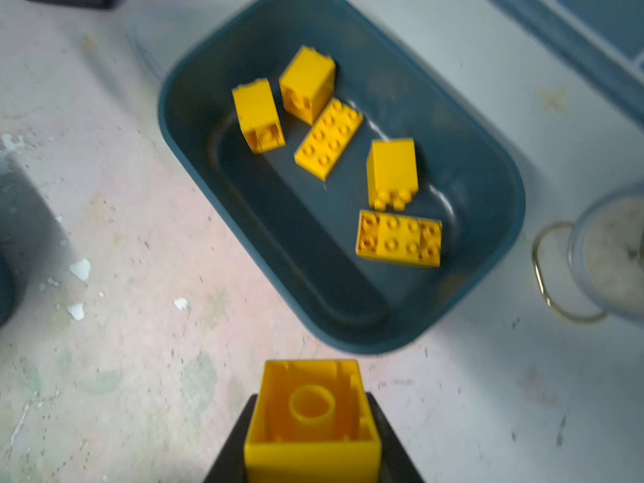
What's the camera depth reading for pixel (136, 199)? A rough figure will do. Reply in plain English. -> That's 248 mm.
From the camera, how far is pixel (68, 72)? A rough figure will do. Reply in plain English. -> Around 278 mm.
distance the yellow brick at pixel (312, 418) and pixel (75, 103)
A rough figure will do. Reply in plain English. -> 367 mm
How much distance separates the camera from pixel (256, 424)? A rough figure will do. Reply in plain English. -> Close to 69 mm.
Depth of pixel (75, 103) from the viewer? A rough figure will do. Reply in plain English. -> 271 mm.
